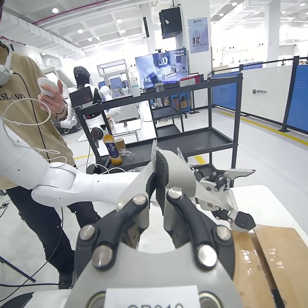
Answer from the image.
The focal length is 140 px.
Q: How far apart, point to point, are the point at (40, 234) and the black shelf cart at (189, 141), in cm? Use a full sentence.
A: The black shelf cart at (189, 141) lies at a distance from the point at (40, 234) of about 91.0 cm.
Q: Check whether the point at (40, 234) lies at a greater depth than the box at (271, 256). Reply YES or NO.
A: YES
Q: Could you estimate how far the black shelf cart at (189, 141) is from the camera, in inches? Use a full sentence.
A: The black shelf cart at (189, 141) is at a depth of 35.0 in.
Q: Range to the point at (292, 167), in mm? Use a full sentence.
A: The depth of the point at (292, 167) is 1433 mm.
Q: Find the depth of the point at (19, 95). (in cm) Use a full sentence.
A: The depth of the point at (19, 95) is 50.6 cm.
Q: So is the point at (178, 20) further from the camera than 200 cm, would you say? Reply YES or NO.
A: YES
